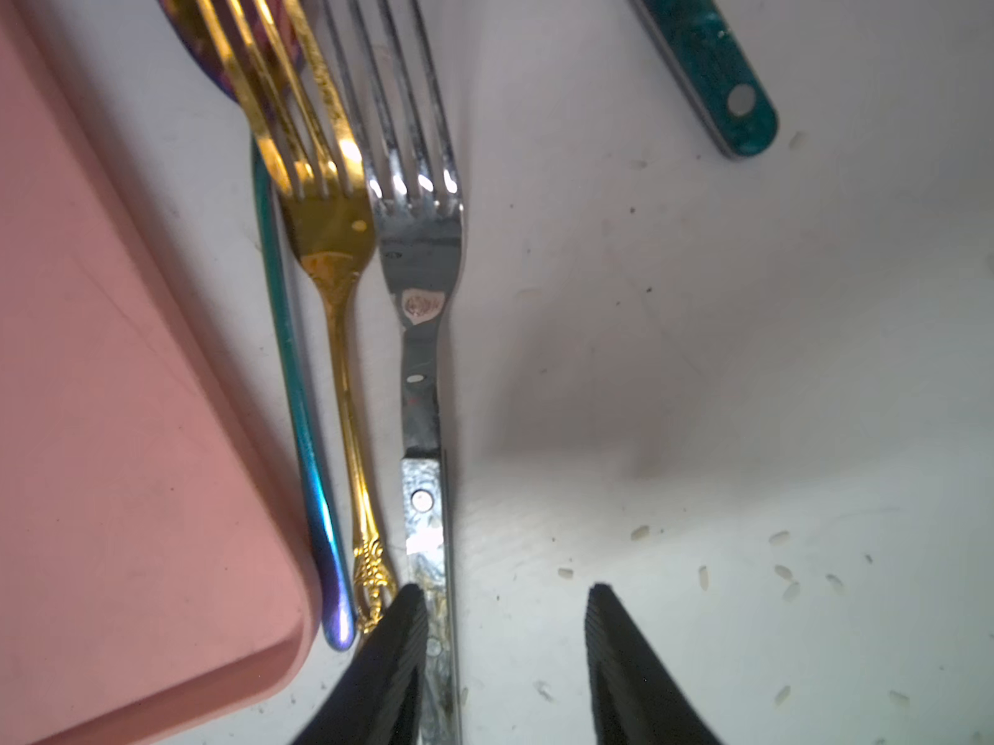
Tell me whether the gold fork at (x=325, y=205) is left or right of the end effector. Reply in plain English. In the photo, the gold fork at (x=325, y=205) is found to the left of the gripper.
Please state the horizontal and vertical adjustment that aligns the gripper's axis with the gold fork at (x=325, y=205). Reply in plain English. The in-plane displacement from the gripper axis to the gold fork at (x=325, y=205) amounts to 5.0 centimetres to the left and 7.4 centimetres up.
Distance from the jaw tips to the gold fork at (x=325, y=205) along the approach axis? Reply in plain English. Along the tool axis, the gold fork at (x=325, y=205) sits beyond the tool tip by 5.8 centimetres.
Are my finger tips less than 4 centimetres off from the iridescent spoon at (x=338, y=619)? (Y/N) N
